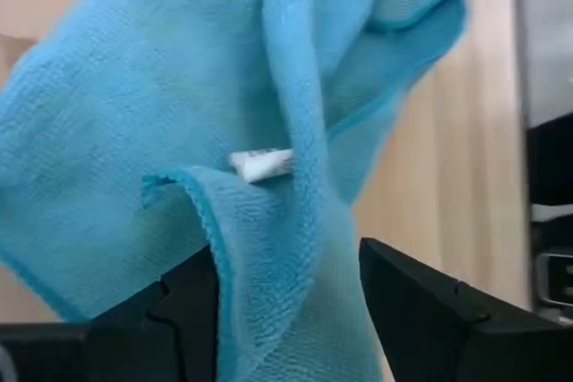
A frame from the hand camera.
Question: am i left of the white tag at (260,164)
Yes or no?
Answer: no

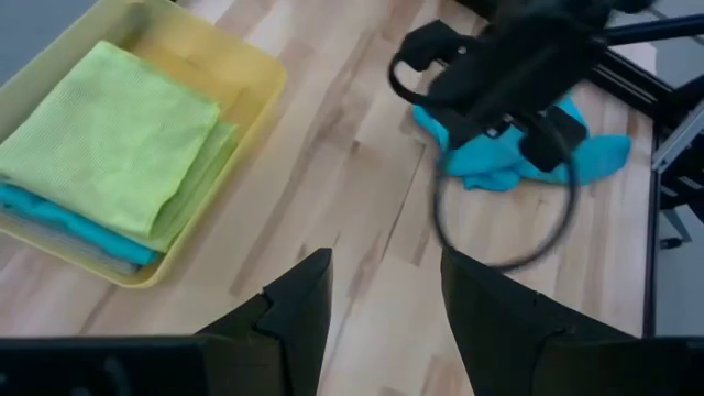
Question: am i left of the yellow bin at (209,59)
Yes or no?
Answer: no

